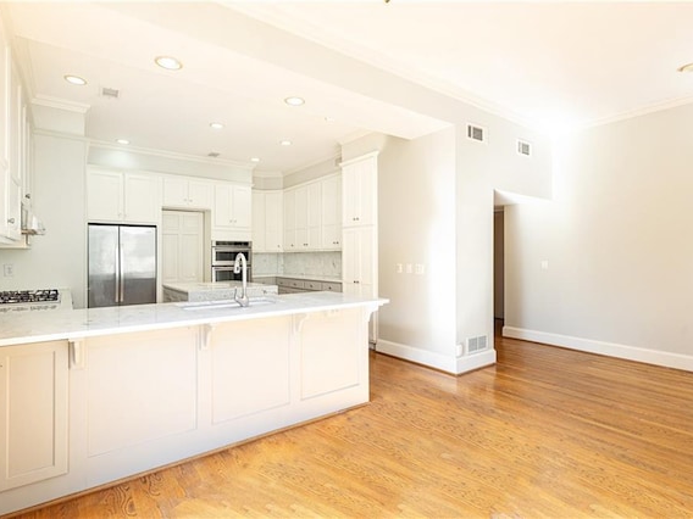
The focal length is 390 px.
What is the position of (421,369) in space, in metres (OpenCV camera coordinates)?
(0.81, 1.20, 4.27)

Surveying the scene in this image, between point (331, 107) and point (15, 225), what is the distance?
2.40 metres

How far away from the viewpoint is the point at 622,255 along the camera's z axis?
4.63m

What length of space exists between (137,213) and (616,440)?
579 centimetres

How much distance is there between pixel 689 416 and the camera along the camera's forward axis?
3.08 metres

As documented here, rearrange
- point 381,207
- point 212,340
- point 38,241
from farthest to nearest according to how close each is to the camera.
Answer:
point 381,207, point 38,241, point 212,340

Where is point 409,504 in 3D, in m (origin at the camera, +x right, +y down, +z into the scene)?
(0.32, 1.24, 1.98)

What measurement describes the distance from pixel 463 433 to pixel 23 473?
2.55 metres

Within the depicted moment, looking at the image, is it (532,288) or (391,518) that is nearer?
(391,518)

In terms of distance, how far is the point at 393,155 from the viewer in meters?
4.68

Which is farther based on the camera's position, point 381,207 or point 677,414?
point 381,207

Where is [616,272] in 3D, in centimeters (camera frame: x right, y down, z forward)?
(320, 15, 468)

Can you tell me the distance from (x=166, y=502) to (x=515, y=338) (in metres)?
5.04

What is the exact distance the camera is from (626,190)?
458cm

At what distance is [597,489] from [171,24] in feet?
11.4

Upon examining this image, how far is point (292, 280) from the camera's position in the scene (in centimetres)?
692

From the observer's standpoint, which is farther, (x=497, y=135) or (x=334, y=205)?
(x=334, y=205)

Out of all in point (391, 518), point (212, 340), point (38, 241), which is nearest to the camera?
point (391, 518)

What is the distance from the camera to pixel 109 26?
7.12ft

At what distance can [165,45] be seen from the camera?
2.37 m

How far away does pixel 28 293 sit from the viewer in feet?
11.3

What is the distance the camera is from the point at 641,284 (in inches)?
177

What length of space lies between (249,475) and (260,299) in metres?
1.26
